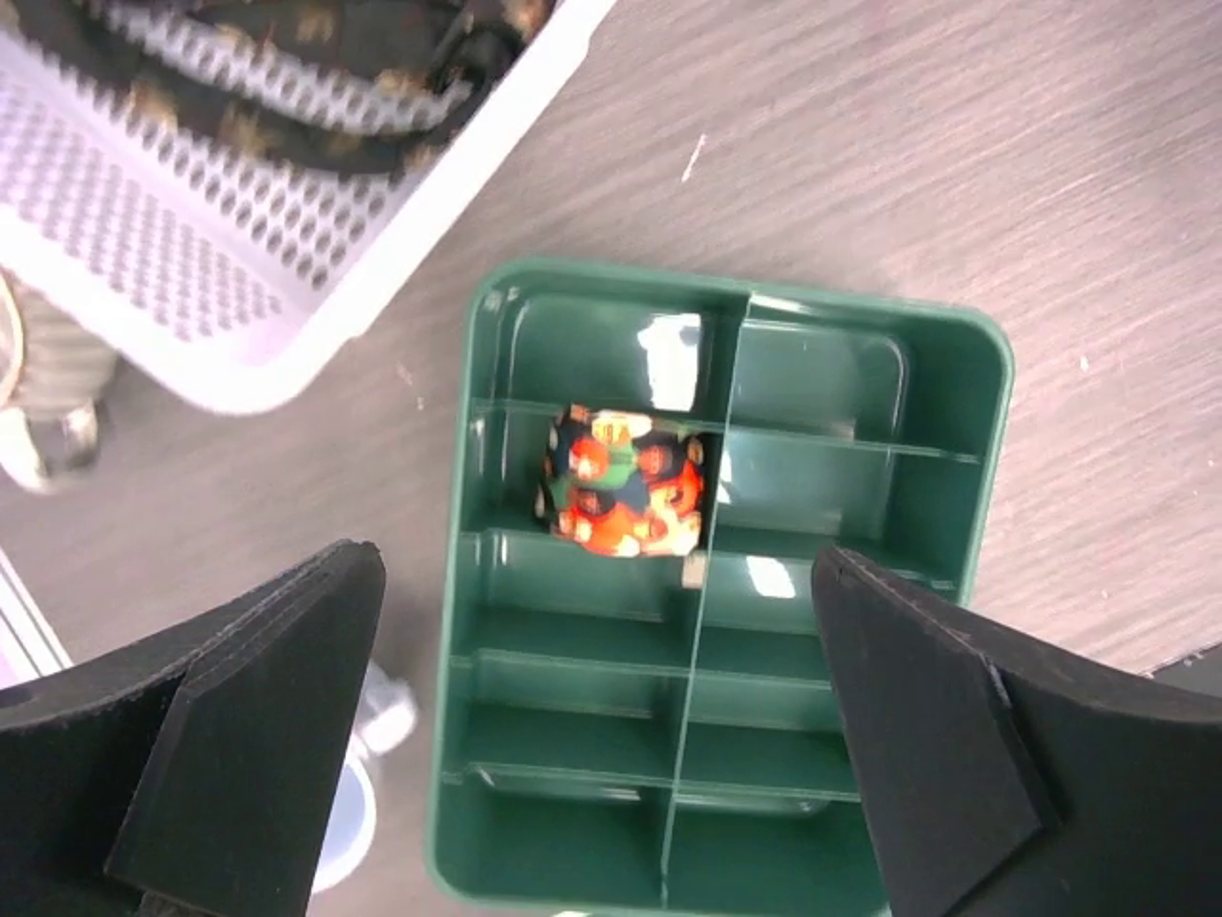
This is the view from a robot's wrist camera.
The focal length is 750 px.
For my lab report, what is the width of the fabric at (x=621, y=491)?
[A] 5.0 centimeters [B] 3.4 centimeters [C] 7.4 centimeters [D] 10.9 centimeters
[C] 7.4 centimeters
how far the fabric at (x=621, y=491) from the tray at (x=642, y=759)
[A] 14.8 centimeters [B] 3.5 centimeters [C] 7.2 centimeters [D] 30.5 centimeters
[A] 14.8 centimeters
